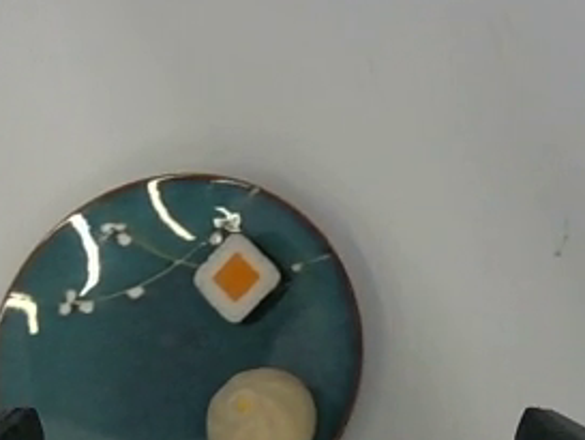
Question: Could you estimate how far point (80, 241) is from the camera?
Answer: ~50.2cm

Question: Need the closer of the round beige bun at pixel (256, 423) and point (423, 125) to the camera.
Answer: the round beige bun at pixel (256, 423)

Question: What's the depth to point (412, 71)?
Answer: ~53.7cm

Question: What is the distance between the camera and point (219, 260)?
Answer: ~47.0cm

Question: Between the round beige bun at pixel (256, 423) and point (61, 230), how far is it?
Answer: ~17.6cm

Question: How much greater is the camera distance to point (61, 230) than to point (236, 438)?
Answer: ~8.6cm

